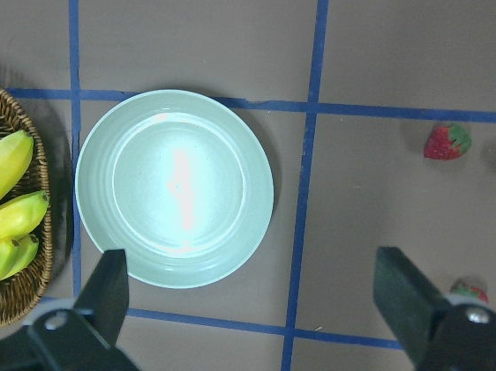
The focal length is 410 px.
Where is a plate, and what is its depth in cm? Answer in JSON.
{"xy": [173, 181], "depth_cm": 41.5}
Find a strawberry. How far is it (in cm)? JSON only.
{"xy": [447, 142], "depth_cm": 35.2}
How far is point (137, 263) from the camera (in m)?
0.42
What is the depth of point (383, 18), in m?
0.37
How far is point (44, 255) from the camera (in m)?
0.42
